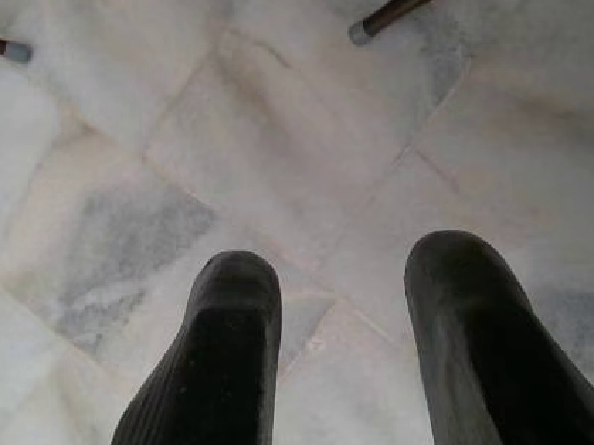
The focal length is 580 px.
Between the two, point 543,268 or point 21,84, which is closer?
point 543,268

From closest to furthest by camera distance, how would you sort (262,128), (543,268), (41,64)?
(543,268), (262,128), (41,64)

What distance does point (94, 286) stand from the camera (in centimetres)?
72.5

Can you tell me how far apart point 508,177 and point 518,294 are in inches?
22.96

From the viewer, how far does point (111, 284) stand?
2.364ft

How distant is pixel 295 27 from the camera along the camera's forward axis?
70.0 cm

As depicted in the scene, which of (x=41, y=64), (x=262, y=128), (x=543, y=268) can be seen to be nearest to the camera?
(x=543, y=268)

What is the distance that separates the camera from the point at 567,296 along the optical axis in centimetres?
60.6

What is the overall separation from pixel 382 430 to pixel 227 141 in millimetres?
382

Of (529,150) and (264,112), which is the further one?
(264,112)

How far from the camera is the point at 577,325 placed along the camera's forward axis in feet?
1.974

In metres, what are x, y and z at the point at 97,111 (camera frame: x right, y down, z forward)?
(-0.256, -0.142, 0.750)

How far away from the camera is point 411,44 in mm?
667

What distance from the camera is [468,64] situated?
0.651m

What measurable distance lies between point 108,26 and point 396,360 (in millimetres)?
555

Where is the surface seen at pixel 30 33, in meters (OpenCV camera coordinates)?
(-0.361, -0.256, 0.796)

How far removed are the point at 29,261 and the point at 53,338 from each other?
105mm

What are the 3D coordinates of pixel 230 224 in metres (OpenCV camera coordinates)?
(-0.079, 0.003, 0.693)

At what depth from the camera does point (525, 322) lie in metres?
0.073

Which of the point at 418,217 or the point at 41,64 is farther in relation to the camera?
the point at 41,64

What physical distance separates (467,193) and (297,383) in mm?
288

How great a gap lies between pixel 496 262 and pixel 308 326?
579 mm

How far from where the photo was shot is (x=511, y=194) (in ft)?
2.057
